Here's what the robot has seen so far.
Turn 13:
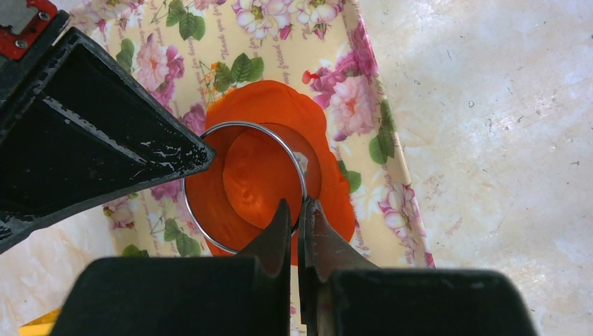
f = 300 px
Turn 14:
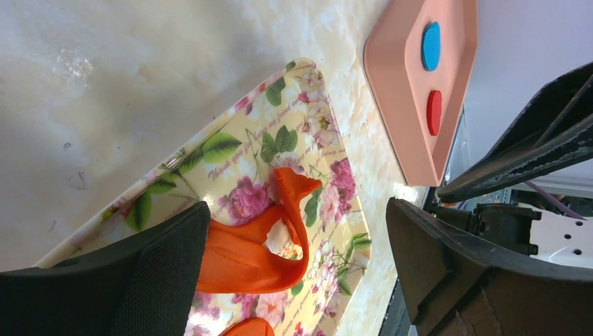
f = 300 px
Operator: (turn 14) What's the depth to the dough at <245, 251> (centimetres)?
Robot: 16.7 centimetres.
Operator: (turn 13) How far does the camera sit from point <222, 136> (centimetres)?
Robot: 18.2 centimetres.
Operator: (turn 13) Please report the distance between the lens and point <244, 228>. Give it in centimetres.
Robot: 18.8 centimetres.
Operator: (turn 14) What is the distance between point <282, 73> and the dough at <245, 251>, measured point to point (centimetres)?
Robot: 10.7 centimetres.
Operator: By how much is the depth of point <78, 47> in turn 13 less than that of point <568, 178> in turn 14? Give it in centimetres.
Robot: 55.1 centimetres.
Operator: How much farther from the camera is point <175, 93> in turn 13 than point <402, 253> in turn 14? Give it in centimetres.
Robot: 8.1 centimetres.
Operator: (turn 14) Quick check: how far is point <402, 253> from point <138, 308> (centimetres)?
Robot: 9.9 centimetres.
